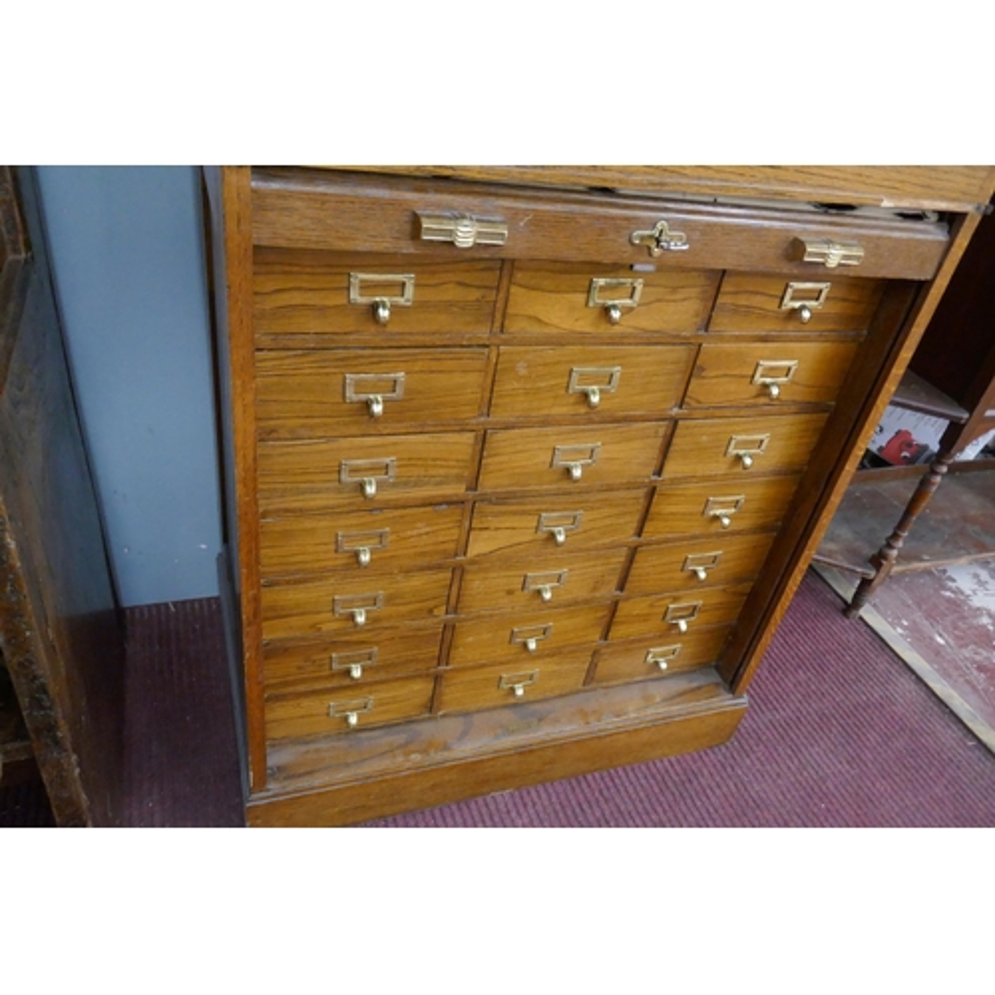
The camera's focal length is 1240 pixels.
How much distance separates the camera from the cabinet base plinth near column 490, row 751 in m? 1.92 m
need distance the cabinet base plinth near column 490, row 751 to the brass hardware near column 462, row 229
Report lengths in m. 0.91 m
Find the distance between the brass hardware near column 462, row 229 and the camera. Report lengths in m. 1.31 m
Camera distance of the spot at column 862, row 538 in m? 2.49 m
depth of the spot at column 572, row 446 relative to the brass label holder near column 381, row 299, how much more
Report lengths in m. 0.22 m
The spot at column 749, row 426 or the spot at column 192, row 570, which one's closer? the spot at column 749, row 426
